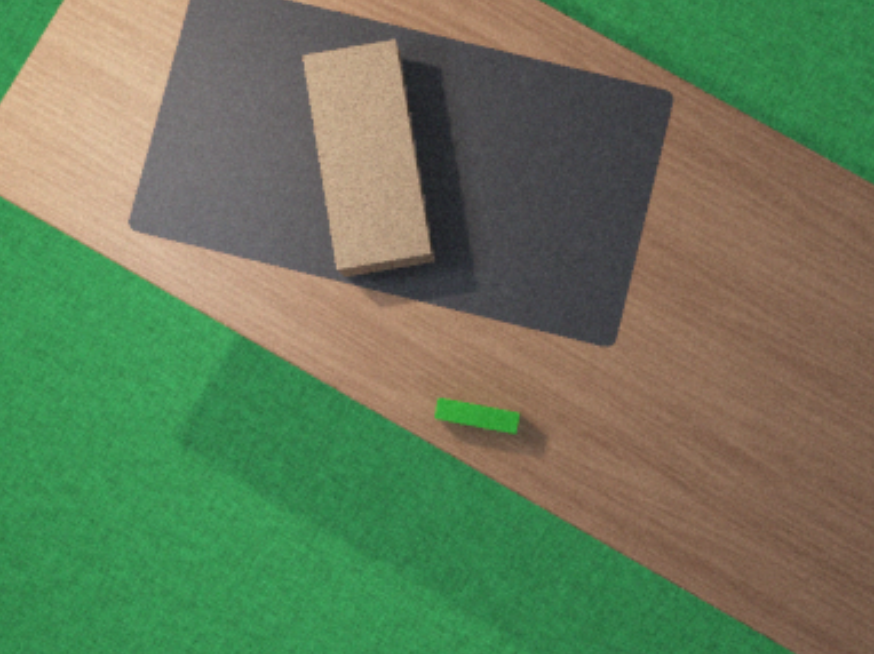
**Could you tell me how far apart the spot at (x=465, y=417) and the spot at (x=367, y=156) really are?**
32.1 cm

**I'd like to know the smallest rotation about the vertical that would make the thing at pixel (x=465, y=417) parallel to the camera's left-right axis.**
11°

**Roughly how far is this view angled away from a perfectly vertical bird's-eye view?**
6°

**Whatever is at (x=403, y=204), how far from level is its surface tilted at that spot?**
0°

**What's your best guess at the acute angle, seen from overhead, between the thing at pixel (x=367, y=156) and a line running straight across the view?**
81°

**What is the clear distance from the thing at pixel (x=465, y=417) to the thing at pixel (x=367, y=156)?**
16.2 cm

